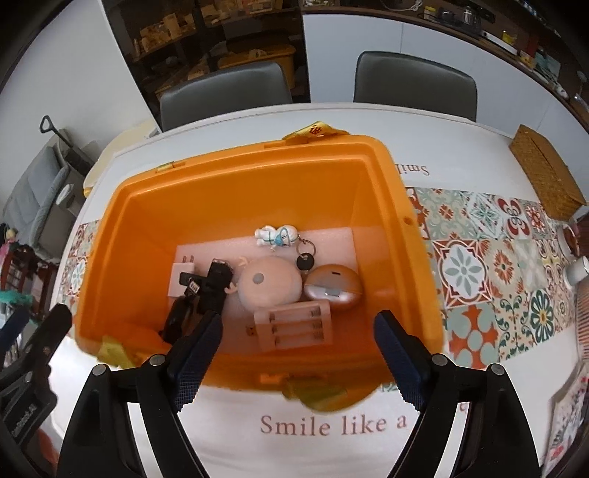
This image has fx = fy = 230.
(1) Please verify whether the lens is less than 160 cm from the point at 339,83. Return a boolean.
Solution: True
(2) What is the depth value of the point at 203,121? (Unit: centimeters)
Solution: Around 49.4 cm.
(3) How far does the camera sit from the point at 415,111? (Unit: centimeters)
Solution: Somewhere near 44.3 cm.
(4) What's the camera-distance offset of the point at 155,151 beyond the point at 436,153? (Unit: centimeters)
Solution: 10.7 cm behind.
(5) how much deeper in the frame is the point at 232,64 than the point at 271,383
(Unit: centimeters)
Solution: Roughly 65.2 cm.
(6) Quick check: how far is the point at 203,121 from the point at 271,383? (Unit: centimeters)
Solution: Looks like 61.8 cm.
